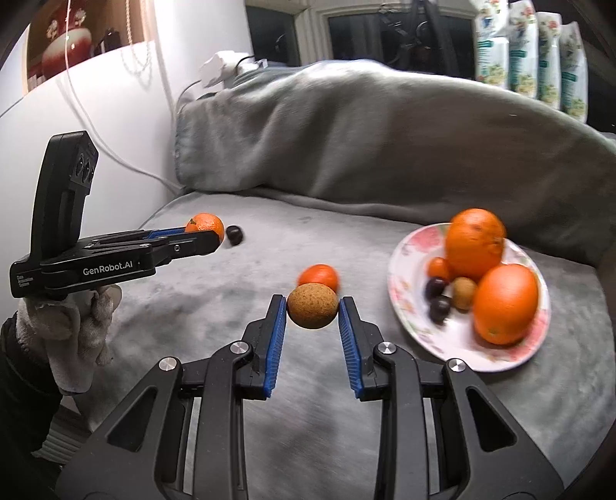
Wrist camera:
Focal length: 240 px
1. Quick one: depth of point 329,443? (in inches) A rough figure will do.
5 in.
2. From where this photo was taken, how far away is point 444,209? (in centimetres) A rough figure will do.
28 cm.
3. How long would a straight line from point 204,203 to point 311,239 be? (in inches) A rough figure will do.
10 in.
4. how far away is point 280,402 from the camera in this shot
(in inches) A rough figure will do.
6 in.
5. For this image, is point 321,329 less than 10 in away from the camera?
Yes.
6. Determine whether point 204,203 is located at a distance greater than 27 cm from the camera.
Yes.
